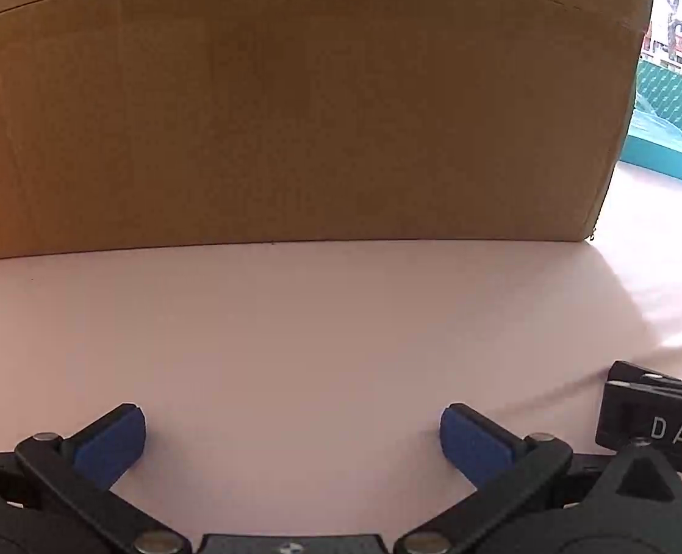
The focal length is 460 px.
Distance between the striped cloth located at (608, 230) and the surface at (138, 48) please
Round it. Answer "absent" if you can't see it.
absent

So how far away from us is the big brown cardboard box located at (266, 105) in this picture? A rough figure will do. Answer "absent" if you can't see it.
Roughly 200 millimeters

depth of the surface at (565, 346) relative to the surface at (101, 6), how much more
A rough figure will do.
Roughly 39 millimeters

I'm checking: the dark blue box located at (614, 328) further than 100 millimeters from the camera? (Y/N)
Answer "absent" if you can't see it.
absent

